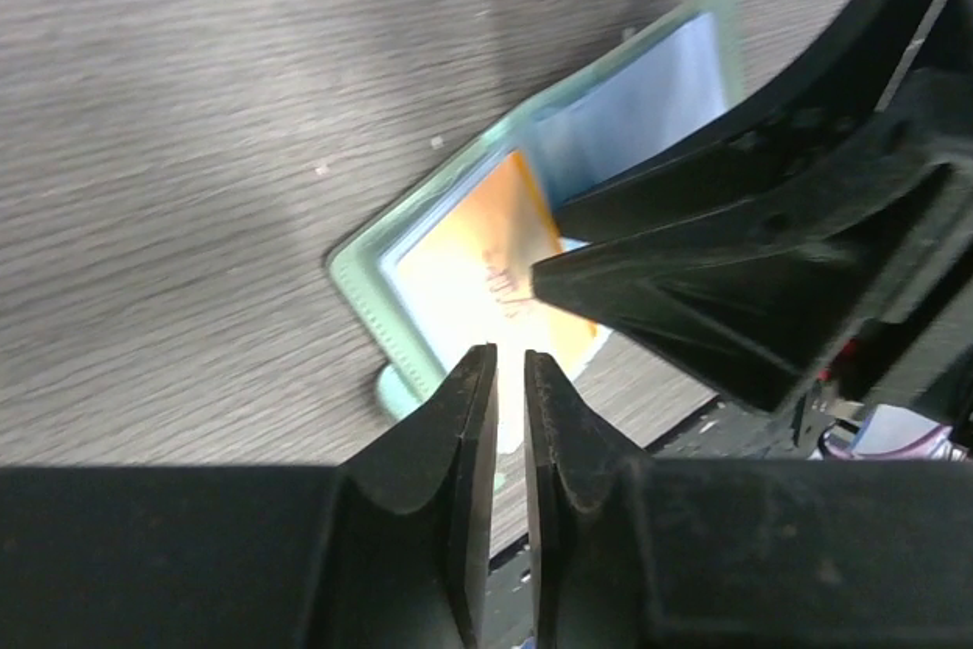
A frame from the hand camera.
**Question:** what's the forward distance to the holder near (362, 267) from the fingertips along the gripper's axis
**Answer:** Approx. 0.039 m.

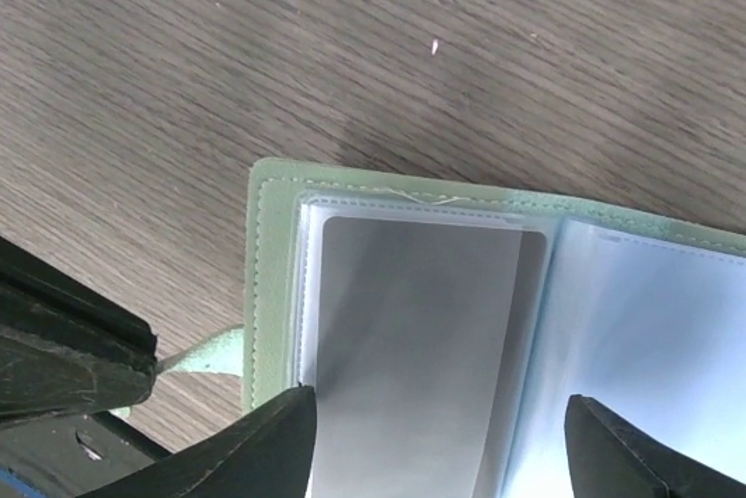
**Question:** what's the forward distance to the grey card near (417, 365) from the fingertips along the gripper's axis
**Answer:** Approx. 0.011 m.

